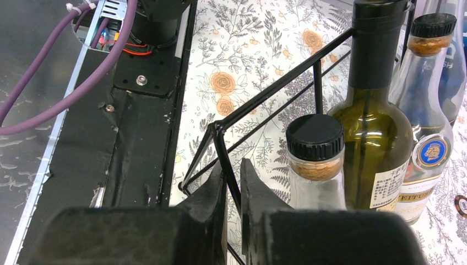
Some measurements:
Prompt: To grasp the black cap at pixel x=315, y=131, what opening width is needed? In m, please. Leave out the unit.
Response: 0.027

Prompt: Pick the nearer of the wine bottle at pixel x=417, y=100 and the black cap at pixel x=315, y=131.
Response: black cap

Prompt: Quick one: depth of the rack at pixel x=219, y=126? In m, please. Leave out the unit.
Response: 0.113

